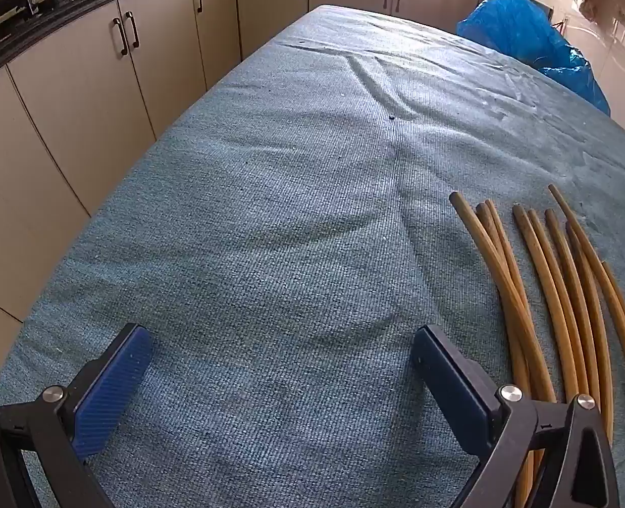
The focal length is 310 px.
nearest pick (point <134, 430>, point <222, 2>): point <134, 430>
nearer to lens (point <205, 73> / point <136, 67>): point <136, 67>
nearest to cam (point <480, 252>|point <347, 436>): point <347, 436>
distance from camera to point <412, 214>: 151 mm
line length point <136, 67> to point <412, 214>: 996 mm
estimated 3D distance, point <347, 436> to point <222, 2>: 1523 mm
